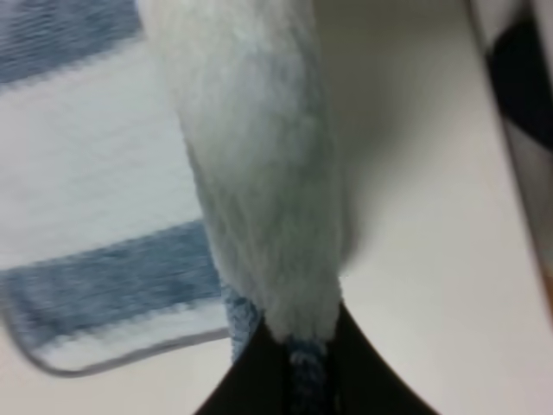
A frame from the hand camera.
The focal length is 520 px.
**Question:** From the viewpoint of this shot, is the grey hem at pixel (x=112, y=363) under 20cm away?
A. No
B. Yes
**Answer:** A. No

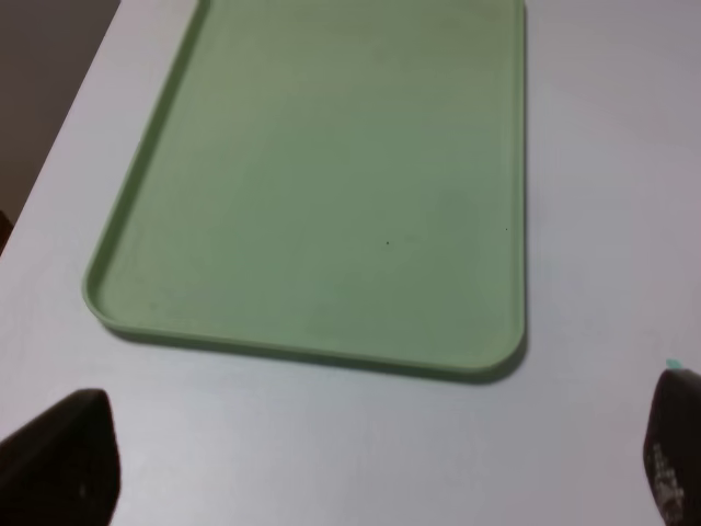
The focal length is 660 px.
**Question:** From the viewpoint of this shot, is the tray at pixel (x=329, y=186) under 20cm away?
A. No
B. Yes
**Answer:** A. No

